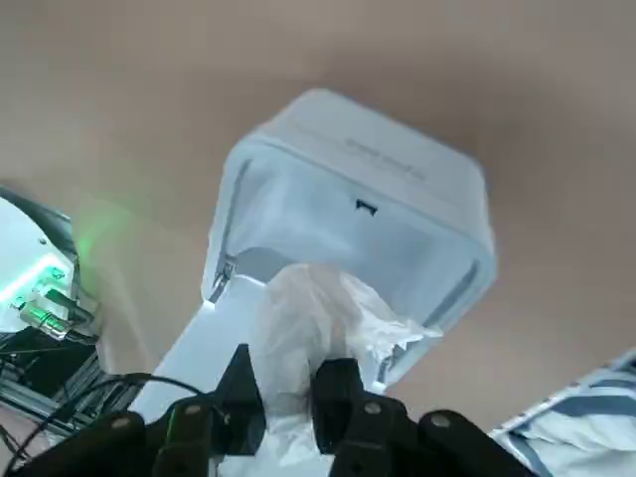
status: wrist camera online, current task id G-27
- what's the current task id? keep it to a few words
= it's G-27
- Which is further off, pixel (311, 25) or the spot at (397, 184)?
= pixel (311, 25)
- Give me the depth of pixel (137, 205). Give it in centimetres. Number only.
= 41.1
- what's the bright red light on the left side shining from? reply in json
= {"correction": "the light on the left is green, not red", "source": "a white device with cables plugged into it"}
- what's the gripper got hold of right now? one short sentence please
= it's holding a crumpled piece of thin white material, like a tissue or plastic bag.
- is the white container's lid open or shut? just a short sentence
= the lid is open.
